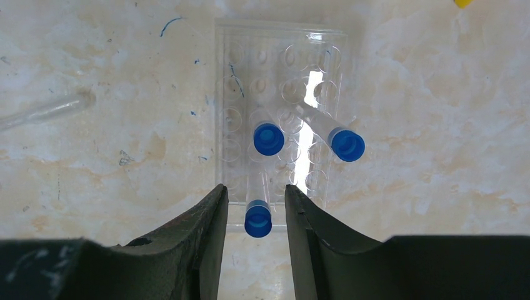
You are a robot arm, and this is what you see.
Which way should a virtual pan shift the view, right or left, so that the blue lid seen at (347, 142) drifts toward the edge?
Left
A lid slides in horizontally and hides the blue cap seen at (258, 221) only after hiding the blue lid. From which side of the image does it enter: right or left?
Right
